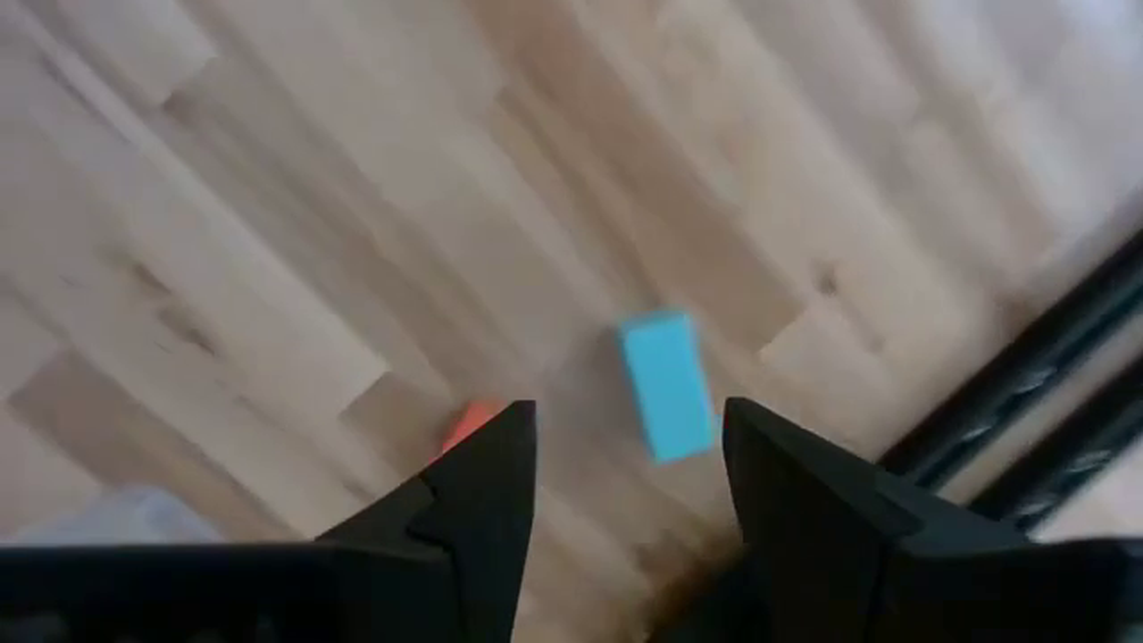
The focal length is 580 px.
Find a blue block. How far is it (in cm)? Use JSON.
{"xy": [656, 336], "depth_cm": 24.8}
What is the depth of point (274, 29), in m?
0.24
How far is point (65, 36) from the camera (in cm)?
23.4
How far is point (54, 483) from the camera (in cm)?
26.1
